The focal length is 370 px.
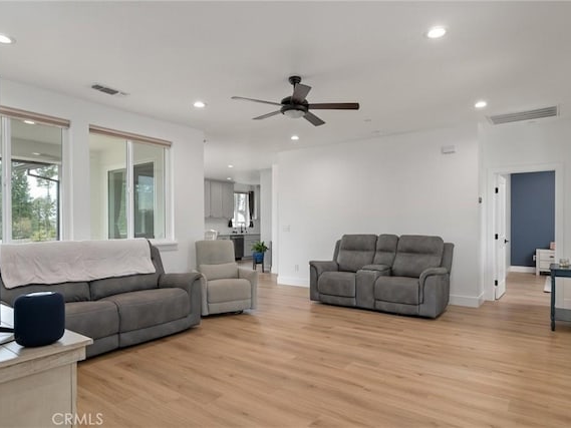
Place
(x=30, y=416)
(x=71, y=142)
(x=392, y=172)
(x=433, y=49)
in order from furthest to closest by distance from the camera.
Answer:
1. (x=392, y=172)
2. (x=71, y=142)
3. (x=433, y=49)
4. (x=30, y=416)

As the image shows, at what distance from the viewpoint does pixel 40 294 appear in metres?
1.38

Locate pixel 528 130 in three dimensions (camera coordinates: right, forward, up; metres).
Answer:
(3.65, 5.40, 1.25)

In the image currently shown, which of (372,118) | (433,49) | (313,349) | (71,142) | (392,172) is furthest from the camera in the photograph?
(392,172)

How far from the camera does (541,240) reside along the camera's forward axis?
8.50m

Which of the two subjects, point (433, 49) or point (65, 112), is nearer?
point (433, 49)

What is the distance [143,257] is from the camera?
14.8 feet

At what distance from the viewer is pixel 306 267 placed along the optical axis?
7052 mm

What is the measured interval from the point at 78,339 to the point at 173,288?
298 centimetres

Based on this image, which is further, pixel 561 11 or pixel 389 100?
pixel 389 100

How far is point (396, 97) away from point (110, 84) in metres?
3.09

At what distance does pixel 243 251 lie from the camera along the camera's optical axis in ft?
39.7

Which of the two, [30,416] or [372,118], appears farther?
[372,118]

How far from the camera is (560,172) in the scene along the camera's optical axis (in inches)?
204

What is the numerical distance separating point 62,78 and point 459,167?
5.09 meters

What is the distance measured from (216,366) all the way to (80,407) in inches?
40.5

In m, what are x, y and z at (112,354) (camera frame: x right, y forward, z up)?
(-1.63, 3.56, -1.33)

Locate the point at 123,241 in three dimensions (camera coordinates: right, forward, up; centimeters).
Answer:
(-191, 445, -32)

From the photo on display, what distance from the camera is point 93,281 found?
13.1 ft

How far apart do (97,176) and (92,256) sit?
1141 mm

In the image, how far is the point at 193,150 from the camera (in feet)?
18.4

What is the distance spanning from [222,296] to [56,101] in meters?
2.94

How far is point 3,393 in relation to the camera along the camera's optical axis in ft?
3.99
